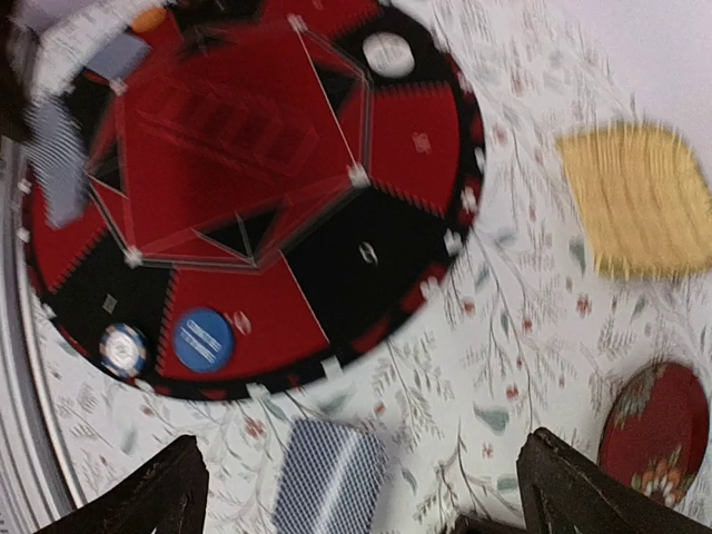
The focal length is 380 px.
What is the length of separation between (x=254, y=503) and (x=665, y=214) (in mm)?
469

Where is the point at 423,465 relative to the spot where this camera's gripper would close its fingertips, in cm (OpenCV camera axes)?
(4.8, 9.8, 16.0)

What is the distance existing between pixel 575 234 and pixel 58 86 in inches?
23.61

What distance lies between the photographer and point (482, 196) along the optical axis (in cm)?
30.5

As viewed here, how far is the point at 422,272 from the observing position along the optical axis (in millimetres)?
287

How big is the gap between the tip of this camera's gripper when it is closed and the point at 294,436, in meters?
0.16

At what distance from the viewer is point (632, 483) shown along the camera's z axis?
0.788 ft

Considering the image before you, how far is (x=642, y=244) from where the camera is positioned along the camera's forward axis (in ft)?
0.93

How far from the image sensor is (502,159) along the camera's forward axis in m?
0.32

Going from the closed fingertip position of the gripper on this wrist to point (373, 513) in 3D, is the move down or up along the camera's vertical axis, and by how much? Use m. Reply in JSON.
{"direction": "down", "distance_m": 0.118}

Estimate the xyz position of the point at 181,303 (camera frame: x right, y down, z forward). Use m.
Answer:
(-0.138, 0.030, 0.275)

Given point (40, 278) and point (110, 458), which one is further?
point (40, 278)

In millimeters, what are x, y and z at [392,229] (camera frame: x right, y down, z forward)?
(27, -27, 295)

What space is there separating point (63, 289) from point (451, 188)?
35.7cm

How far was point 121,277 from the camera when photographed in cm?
27.8

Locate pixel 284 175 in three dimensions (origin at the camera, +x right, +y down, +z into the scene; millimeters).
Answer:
(-61, -73, 303)

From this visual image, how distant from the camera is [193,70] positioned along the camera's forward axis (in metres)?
0.33

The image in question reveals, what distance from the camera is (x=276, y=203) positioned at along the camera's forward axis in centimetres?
29.7

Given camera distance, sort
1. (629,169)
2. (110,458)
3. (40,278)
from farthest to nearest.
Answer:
(629,169) → (40,278) → (110,458)

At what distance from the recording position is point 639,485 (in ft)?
0.79

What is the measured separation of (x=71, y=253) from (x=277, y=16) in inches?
12.81

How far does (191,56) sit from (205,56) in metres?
0.02

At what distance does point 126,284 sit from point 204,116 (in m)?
0.17

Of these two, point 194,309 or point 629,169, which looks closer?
point 194,309

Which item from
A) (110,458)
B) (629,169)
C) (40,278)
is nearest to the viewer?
(110,458)

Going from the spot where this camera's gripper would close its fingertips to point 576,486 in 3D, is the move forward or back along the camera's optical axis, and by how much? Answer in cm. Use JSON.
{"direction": "back", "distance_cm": 2.7}

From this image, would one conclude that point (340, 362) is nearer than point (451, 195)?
Yes
